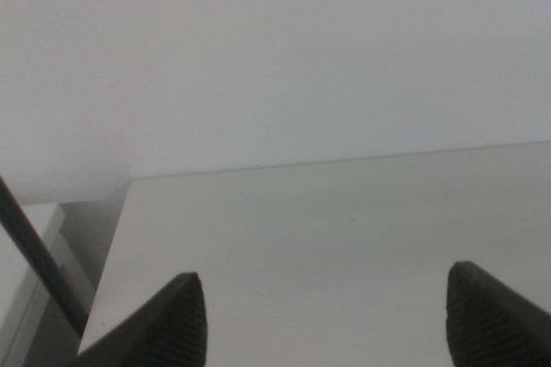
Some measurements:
Input: With respect to the gripper, is the dark thin pole at [2, 203] located on the left or on the right?
Output: left
Input: What forward distance along the gripper's pointing direction separates the fingertips from the dark thin pole at [2, 203]?
Output: approx. 22.6cm
